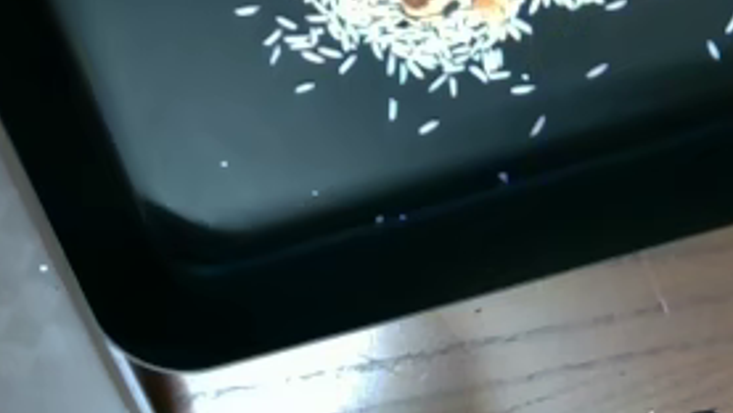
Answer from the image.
camera proximity pixel x=70, y=226 vs pixel x=75, y=345	pixel x=70, y=226
estimated depth of pixel x=633, y=382	11.6 inches
pixel x=490, y=242 z distance from camera	9.7 inches
distance from camera to pixel x=191, y=313	10.2 inches
pixel x=295, y=75 depth estimate	9.6 inches
